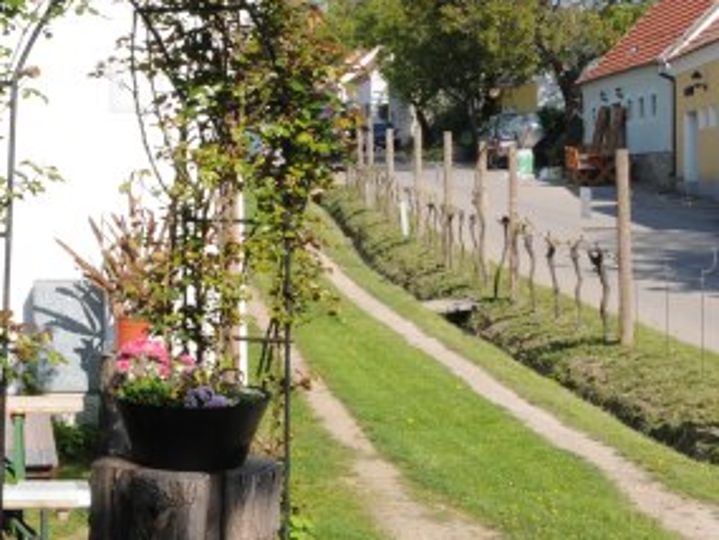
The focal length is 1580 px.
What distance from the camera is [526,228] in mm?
21975

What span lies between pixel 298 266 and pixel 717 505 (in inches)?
143

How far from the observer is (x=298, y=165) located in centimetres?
806

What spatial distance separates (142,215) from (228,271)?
2914 millimetres

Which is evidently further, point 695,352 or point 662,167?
point 662,167

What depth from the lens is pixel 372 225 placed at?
3218 cm

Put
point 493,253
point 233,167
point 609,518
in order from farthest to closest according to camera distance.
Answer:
point 493,253 > point 609,518 > point 233,167

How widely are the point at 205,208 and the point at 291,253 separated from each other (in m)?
0.64

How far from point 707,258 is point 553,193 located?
589 inches

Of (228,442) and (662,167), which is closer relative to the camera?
(228,442)

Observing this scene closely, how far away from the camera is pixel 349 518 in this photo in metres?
9.39

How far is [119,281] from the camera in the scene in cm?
907

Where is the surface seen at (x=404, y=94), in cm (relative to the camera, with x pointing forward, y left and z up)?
(5927, -169, 660)

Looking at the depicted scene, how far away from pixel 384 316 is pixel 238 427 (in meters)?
15.0

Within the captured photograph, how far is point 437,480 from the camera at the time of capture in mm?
10646

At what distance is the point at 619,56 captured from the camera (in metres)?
48.2

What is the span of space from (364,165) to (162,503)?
103ft

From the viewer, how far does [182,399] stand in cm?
585

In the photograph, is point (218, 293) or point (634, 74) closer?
point (218, 293)

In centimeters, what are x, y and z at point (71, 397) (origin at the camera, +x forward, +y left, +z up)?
(862, 158, -70)

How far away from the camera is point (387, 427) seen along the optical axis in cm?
1254

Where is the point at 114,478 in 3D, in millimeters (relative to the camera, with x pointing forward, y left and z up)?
(5626, 876, -743)

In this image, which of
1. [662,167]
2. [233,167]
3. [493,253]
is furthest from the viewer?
[662,167]
